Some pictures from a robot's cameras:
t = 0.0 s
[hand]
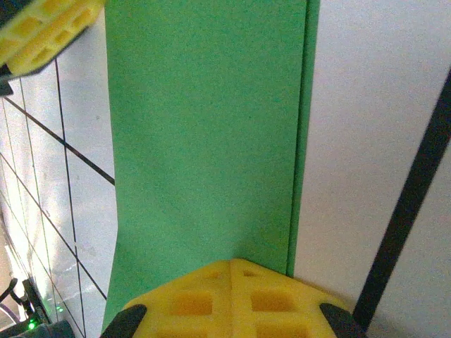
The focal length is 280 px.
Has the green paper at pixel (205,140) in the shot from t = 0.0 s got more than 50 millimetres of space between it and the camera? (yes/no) yes
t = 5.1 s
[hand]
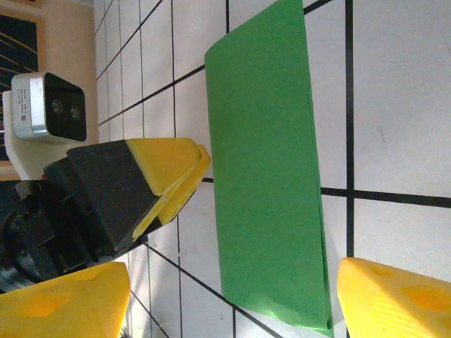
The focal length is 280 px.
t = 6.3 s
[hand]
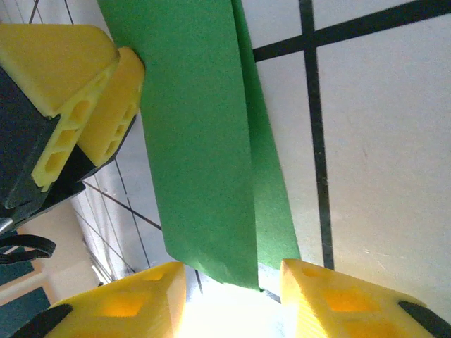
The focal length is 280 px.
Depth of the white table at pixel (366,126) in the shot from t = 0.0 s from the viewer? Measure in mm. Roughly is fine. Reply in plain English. Approximately 54 millimetres.
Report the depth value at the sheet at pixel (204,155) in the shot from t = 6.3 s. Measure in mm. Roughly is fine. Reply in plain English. It's about 126 millimetres away.
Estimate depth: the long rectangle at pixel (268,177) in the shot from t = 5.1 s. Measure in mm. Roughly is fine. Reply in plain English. Its depth is about 184 millimetres.
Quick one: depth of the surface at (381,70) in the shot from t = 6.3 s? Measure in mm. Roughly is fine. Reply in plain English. It's roughly 62 millimetres from the lens.
